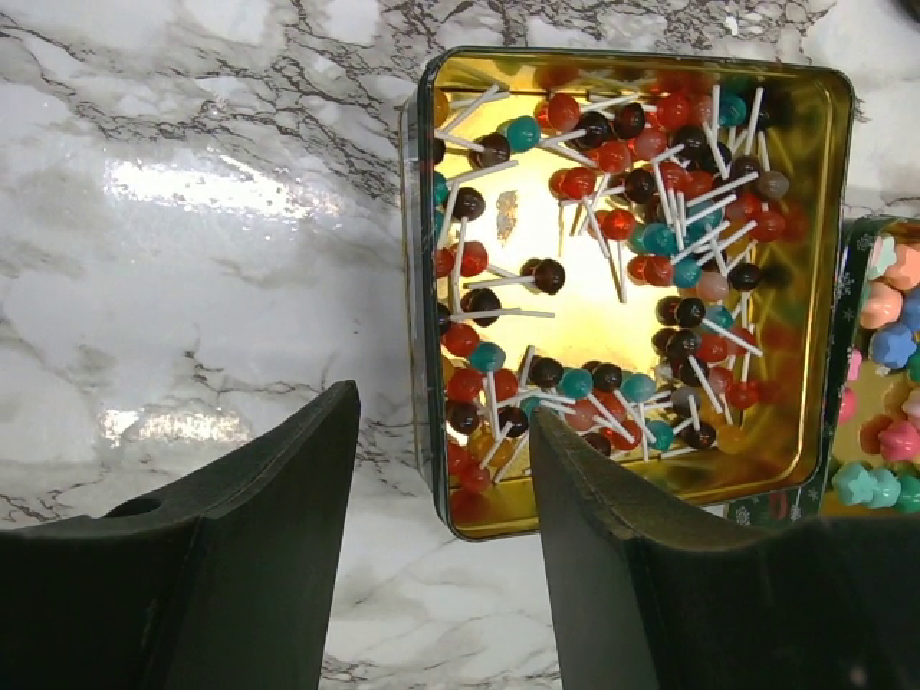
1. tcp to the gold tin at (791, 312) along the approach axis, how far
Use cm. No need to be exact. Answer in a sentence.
Along the tool axis, the gold tin at (791, 312) sits beyond the tool tip by 9 centimeters.
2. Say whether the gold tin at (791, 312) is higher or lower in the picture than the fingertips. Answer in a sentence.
In the picture, the gold tin at (791, 312) appears higher than the fingertips.
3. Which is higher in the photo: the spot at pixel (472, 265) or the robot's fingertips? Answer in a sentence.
In the photo, the spot at pixel (472, 265) appears higher than the robot's fingertips.
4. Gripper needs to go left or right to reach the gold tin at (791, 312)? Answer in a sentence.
With respect to the fingers, the gold tin at (791, 312) is located on the right.
